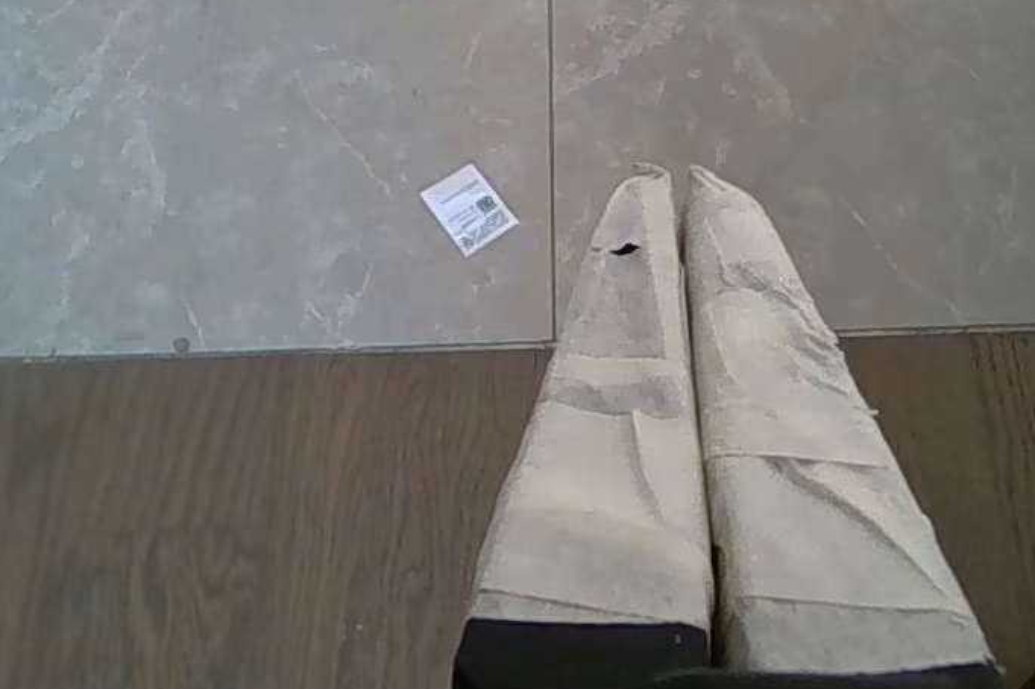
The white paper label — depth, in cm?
The depth is 80 cm.

